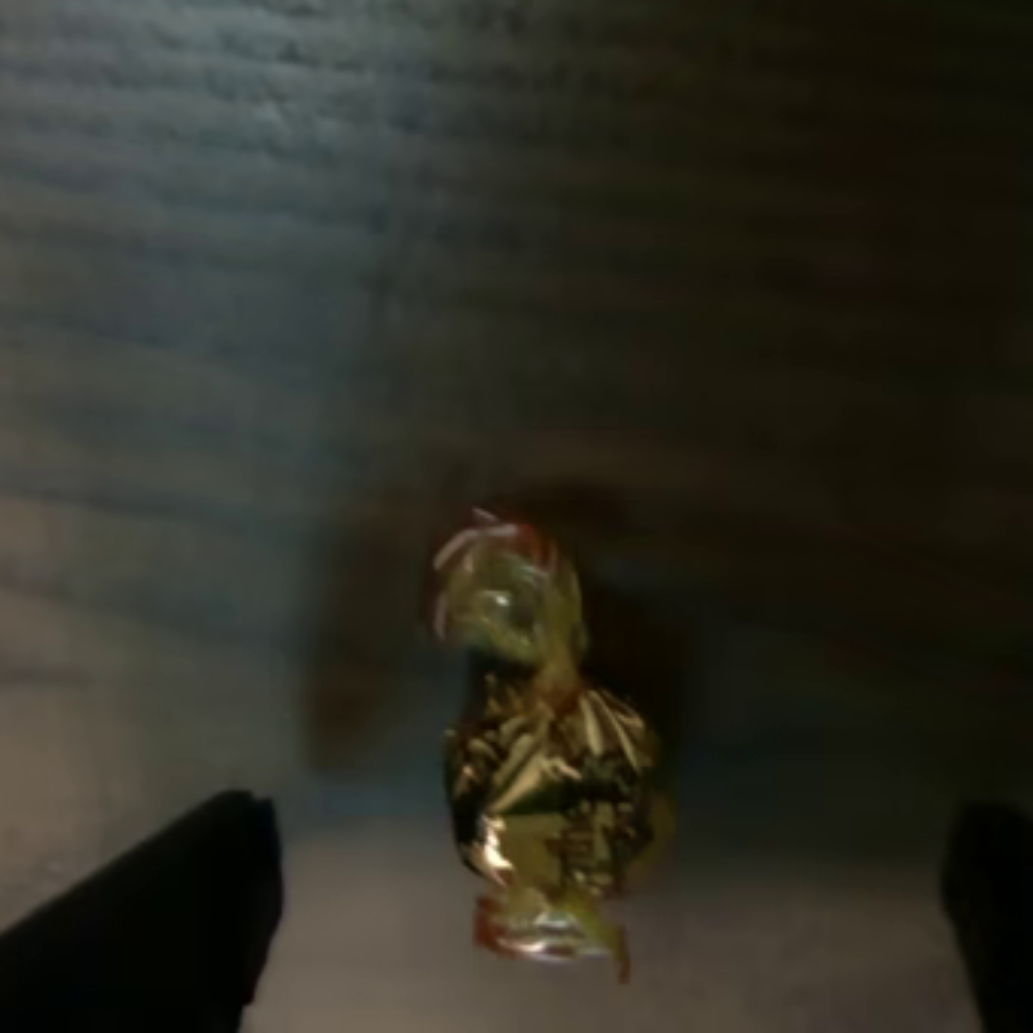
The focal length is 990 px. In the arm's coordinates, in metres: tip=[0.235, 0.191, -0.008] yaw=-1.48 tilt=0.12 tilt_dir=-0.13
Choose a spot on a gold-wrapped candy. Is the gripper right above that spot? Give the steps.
Gold-wrapped candy: pixel (546, 767)
Going straight down, the gripper lands at: (635, 791)
Gap right in the image ≈ -0.009 m
Gap up in the image ≈ 0.006 m
Image right, in the arm's axes = (cos(yaw), sin(yaw)) = (cos(-1.48), sin(-1.48)) = (0.091, -0.996)
Image up, in the arm's axes = (-sin(yaw), cos(yaw)) = (0.996, 0.091)
Move = gap right × image right + gap up × image up = -0.009 × (0.091, -0.996) + 0.006 × (0.996, 0.091) = (0.005, 0.010) m
Target = tip + move = (0.235, 0.191) + (0.005, 0.010) = (0.240, 0.201) m
Length of the move = √(0.005² + 0.010²) = 0.011 m
Lined up (within 0.02 m)? 0.011 < 0.02, so yes
